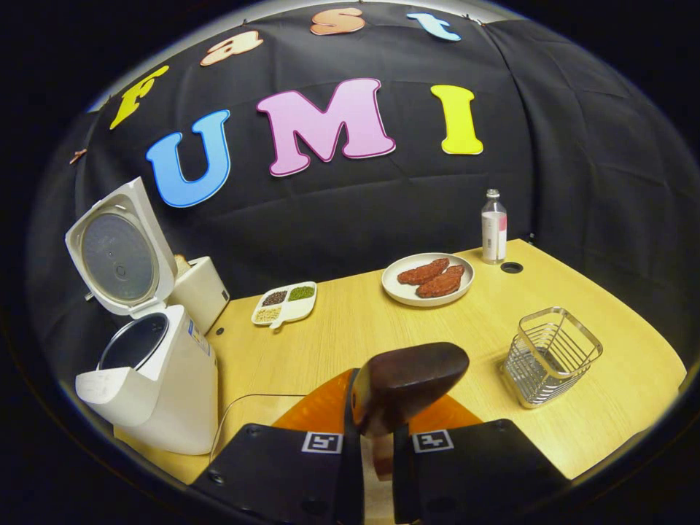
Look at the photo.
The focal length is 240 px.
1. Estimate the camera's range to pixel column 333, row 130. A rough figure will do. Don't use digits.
fifty-six centimetres
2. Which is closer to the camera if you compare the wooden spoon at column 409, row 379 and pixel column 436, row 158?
the wooden spoon at column 409, row 379
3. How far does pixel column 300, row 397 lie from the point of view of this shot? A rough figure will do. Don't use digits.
twenty-nine centimetres
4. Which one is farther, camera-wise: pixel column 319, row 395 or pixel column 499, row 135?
pixel column 499, row 135
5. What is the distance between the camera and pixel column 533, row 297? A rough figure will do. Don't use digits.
thirty-five centimetres
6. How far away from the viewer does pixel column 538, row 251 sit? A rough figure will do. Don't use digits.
forty-nine centimetres
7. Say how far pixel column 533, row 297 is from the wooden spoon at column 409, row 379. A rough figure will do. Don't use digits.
forty-four centimetres
